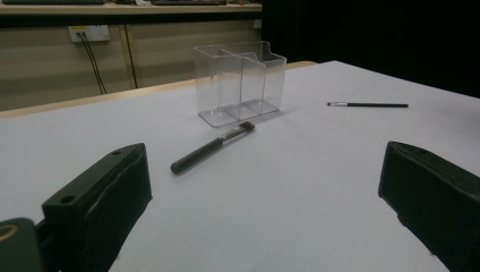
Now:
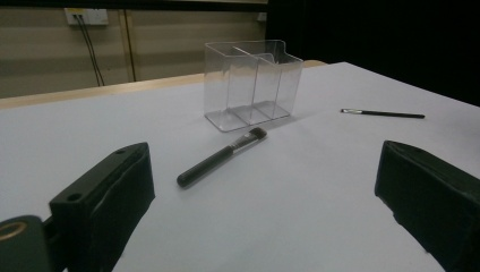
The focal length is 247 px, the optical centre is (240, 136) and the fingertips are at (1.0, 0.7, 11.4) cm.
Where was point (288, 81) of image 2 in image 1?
[273, 77]
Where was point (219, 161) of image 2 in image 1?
[209, 151]
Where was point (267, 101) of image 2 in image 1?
[257, 99]
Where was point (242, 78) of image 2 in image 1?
[230, 77]
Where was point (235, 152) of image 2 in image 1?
[225, 143]
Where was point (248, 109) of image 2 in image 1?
[237, 106]
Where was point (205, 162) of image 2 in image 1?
[196, 152]
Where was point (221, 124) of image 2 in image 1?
[213, 120]
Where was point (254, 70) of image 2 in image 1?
[239, 69]
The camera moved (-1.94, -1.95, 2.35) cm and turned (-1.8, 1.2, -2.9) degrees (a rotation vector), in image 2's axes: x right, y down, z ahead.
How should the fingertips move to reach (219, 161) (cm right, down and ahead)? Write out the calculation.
In image 1: (209, 151)
Lens distortion: small
With the camera's turn undone = (209, 151) rotated by (1.8, -1.2, 2.9) degrees = (203, 142)
Shift in y = 142 - 161 = -19 px
Pixels from centre = 142 - 136 = 6 px
Depth = (focal length · move down - pixels from centre · move ahead) / shift = (247 · (-1.95) - 6 · 2.35) / (-19) = (-481.65 - 14.1) / (-19) = -495.75 / (-19) = 26.1 cm
Right of the camera = (x - centre x) · depth / focal length = (219 - 240) · 26.1 / 247 = -2.2 cm
Down from the camera = (y - centre y) · depth / focal length = (161 - 136) · 26.1 / 247 = 2.6 cm
Offset = (right, down, depth) - fingertips = (-2.2, 2.6, 26.1) - (1.0, 0.7, 11.4) = (-3.2, 1.9, 14.7) cm
Would closing now pinch that exact spot? no
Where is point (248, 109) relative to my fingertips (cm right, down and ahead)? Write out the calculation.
In image 1: (237, 106)
Lens distortion: small
With the camera's turn undone = (237, 106) rotated by (1.8, -1.2, 2.9) degrees = (234, 98)
Shift in x = 234 - 248 = -14 px
Pixels from centre = 234 - 240 = -6 px
Depth = (focal length · move right - pixels from centre · move ahead) / shift = (247 · (-1.94) - (-6) · 2.35) / (-14) = (-479.18 - (-14.1)) / (-14) = -465.08 / (-14) = 33.2 cm
Right of the camera = (x - centre x) · depth / focal length = (248 - 240) · 33.2 / 247 = 1.1 cm
Down from the camera = (y - centre y) · depth / focal length = (109 - 136) · 33.2 / 247 = -3.6 cm
Offset = (right, down, depth) - fingertips = (1.1, -3.6, 33.2) - (1.0, 0.7, 11.4) = (0.1, -4.3, 21.8) cm
Would closing now pinch that exact spot? no
